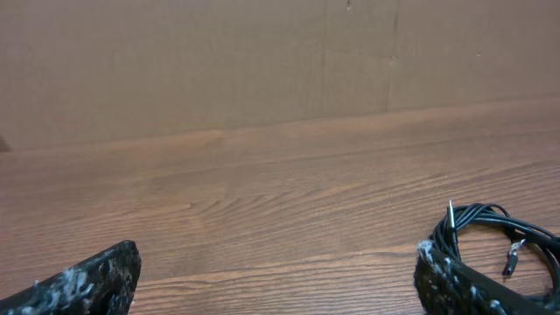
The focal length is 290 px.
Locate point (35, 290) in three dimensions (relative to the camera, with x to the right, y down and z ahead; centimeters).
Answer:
(-5.3, 2.9, 6.1)

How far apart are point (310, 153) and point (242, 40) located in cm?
25.4

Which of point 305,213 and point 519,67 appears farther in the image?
point 519,67

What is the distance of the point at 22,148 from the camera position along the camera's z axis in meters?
0.60

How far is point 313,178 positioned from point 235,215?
13.3cm

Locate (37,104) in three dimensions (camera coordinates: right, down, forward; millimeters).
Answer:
(-485, -107, 560)

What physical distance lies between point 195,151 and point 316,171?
23.6cm

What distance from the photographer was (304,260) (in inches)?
11.94

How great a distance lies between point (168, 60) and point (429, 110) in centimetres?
56.0

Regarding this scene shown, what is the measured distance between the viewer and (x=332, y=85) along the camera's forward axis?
0.61 meters

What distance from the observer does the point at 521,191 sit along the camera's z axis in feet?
1.23

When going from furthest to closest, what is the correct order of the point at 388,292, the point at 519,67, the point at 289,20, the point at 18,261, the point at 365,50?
1. the point at 519,67
2. the point at 365,50
3. the point at 289,20
4. the point at 18,261
5. the point at 388,292

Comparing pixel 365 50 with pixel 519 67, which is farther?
pixel 519 67

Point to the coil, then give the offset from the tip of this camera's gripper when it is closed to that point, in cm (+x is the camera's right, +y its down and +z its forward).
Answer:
(490,217), offset (23.4, 3.2, 21.8)

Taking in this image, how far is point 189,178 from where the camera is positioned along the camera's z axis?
456 mm

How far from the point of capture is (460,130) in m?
0.54

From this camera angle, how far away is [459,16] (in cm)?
56.8

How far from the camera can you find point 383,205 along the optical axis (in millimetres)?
370
